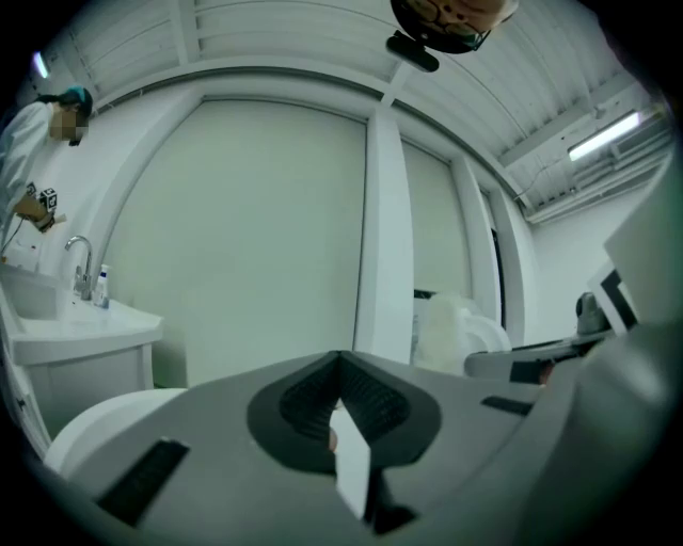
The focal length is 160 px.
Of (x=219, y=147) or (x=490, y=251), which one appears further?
(x=490, y=251)

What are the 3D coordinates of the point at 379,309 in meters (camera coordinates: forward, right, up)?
(0.638, 0.146, -0.148)

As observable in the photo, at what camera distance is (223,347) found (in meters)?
0.565

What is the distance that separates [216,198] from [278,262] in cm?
44.7

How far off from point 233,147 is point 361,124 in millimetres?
923

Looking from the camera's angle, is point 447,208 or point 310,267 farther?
point 447,208

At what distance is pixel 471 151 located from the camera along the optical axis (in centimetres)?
107.8

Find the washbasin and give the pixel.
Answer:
(65, 326)

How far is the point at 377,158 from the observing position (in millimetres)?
782

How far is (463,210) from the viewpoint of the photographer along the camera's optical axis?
3.535ft

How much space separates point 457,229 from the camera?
1071mm

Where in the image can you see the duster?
[448, 331]

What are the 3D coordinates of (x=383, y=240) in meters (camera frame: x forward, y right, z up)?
(0.695, 0.178, 0.148)

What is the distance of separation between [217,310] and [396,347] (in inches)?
30.95

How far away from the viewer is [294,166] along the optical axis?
2.479 ft

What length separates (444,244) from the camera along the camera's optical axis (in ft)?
3.266

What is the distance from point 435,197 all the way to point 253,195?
120.5cm

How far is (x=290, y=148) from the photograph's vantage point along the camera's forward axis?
76.2 cm
